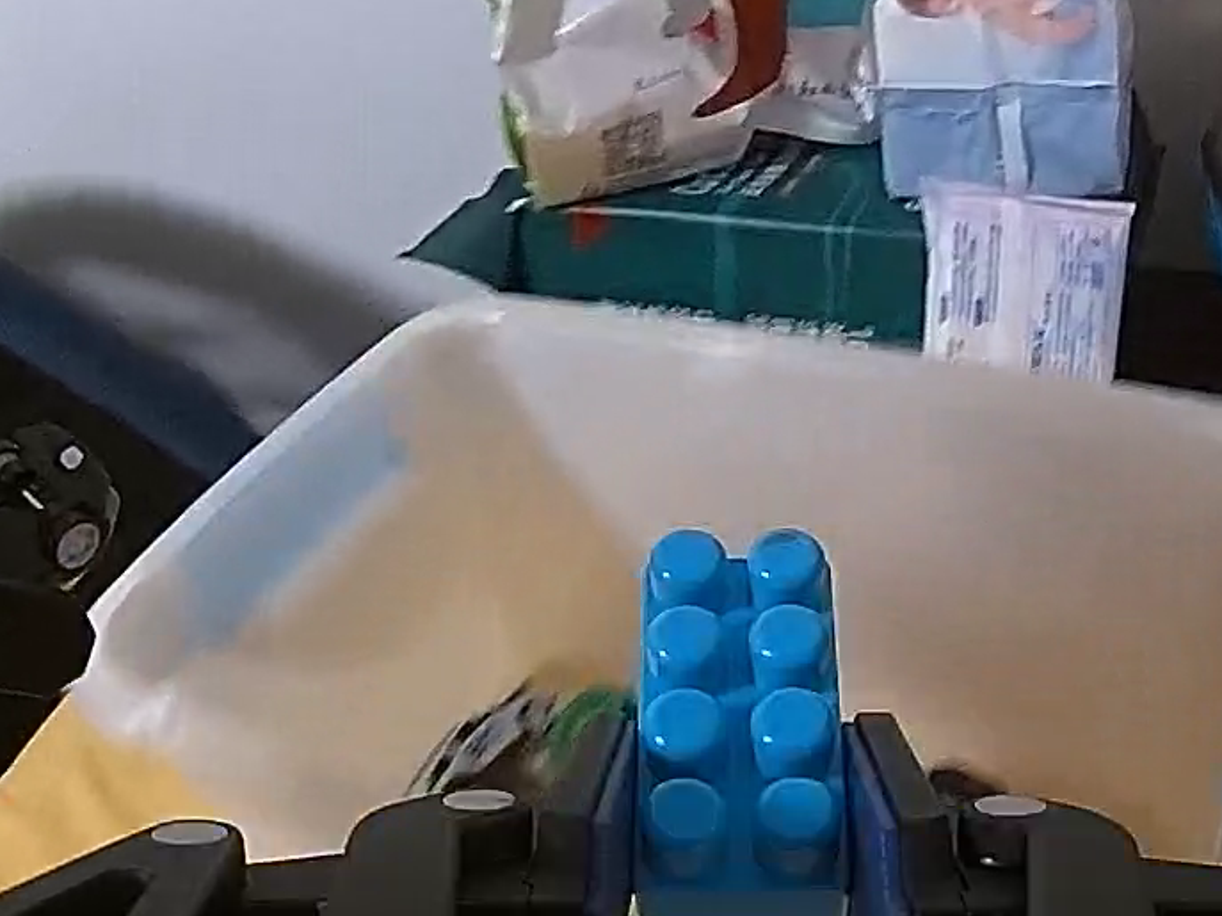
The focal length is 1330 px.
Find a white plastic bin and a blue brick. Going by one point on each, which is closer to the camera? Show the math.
White plastic bin: pixel (1094, 593), depth ≈ 36.2 cm
Blue brick: pixel (739, 698), depth ≈ 14.0 cm
Compare the depths: 14.0 < 36.2
Closer: blue brick
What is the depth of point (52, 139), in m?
0.992
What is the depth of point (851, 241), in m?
0.558
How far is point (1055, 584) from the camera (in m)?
0.367
